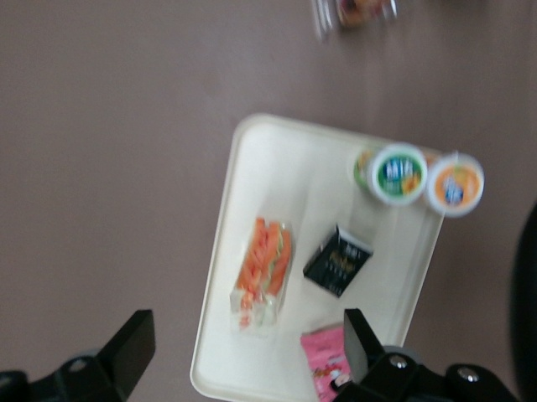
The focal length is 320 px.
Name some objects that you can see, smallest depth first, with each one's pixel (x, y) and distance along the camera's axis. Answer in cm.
white lidded cup: [397, 175], 30.4 cm
white lidded cup: [455, 187], 30.4 cm
orange crab stick package: [256, 296], 33.6 cm
black snack box: [337, 260], 37.6 cm
white plastic tray: [299, 173], 38.8 cm
pink snack packet: [329, 366], 39.6 cm

